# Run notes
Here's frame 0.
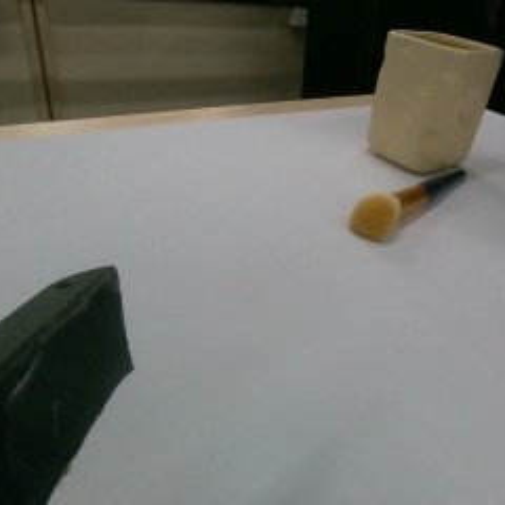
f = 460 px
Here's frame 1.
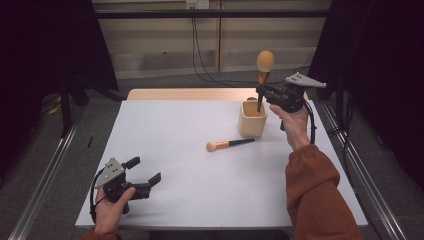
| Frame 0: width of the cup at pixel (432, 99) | 94 millimetres. |
